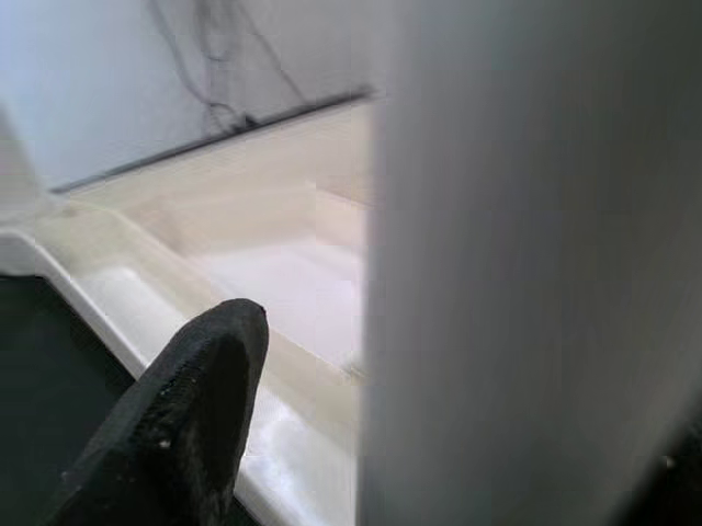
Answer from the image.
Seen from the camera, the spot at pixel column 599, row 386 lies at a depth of 53 mm.
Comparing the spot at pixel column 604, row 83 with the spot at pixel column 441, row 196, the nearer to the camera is the spot at pixel column 604, row 83.
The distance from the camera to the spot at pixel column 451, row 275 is 67 mm.
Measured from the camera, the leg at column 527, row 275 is 55 mm away.
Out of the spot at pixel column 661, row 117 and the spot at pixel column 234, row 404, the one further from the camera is the spot at pixel column 234, row 404.
